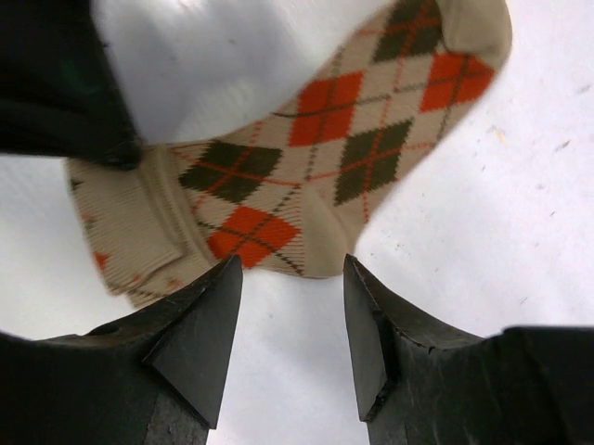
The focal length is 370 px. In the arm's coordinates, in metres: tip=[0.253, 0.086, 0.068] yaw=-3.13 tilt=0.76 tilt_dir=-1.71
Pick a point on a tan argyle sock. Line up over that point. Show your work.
Tan argyle sock: at (283, 192)
Going straight down, the gripper lands at: (281, 241)
Error right in the image ≈ 0.001 m
Error up in the image ≈ 0.027 m
Image right, in the arm's axes = (cos(yaw), sin(yaw)) = (cos(-3.13), sin(-3.13)) = (-1.000, -0.012)
Image up, in the arm's axes = (-sin(yaw), cos(yaw)) = (0.012, -1.000)
Move = error right * image right + error up * image up = 0.001 * (-1.000, -0.012) + 0.027 * (0.012, -1.000) = (-0.001, -0.027) m
Goal = tip + move = (0.253, 0.086) + (-0.001, -0.027) = (0.252, 0.059) m
Length of the move = sqrt((-0.001)^2 + (-0.027)^2) = 0.027 m
Already lined up (within 0.02 m)? 0.027 >= 0.02, so no
